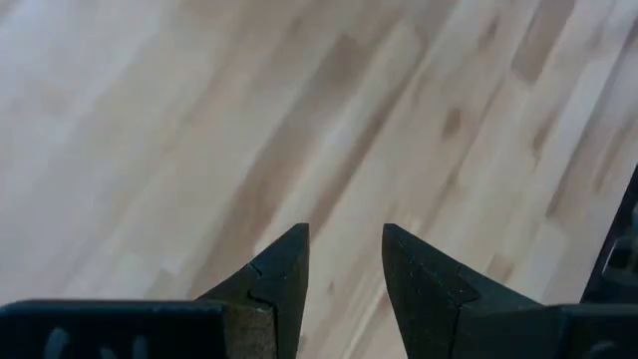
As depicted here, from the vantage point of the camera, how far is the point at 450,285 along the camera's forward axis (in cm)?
6.5

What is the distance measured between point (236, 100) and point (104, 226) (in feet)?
0.503

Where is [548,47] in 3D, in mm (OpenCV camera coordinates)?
(280, -166, 393)

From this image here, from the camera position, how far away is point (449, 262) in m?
0.076

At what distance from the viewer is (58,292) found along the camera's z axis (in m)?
0.250

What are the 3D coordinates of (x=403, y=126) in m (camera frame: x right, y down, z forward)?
(0.085, -0.058, 0.336)

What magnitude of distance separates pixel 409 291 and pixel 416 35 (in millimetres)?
333

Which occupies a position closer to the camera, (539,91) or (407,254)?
(407,254)

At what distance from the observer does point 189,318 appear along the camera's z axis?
3.4 cm

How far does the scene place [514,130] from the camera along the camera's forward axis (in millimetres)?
372

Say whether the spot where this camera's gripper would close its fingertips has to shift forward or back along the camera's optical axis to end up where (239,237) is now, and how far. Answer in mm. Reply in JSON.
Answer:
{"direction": "forward", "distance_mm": 178}

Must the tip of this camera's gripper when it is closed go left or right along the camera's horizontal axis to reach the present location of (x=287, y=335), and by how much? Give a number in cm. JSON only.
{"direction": "left", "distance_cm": 1.7}

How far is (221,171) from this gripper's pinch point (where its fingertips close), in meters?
0.205

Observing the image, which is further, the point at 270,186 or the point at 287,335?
the point at 270,186

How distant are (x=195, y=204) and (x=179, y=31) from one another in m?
0.155

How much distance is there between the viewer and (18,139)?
250 millimetres

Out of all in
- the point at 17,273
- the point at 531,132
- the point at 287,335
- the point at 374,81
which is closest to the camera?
the point at 287,335

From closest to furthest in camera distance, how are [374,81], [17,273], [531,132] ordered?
[17,273] → [374,81] → [531,132]

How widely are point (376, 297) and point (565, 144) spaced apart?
0.989 ft

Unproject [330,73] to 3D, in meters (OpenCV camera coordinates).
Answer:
(0.009, -0.108, 0.319)

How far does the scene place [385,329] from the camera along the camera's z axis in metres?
0.317

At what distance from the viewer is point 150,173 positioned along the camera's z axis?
27.2 centimetres

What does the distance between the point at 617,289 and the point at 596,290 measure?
0.069 feet

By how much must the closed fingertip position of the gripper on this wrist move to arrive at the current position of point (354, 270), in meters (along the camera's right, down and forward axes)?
(0.022, 0.067, 0.203)

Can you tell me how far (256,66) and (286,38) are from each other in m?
0.041

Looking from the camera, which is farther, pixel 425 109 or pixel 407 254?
pixel 425 109

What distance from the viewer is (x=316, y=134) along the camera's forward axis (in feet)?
1.023
